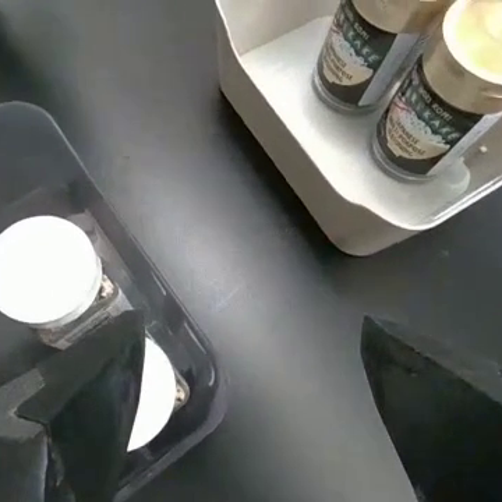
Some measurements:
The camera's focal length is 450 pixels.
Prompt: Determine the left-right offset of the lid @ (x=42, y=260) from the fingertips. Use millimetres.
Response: left by 81

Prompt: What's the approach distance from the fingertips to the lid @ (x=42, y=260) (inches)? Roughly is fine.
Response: 3

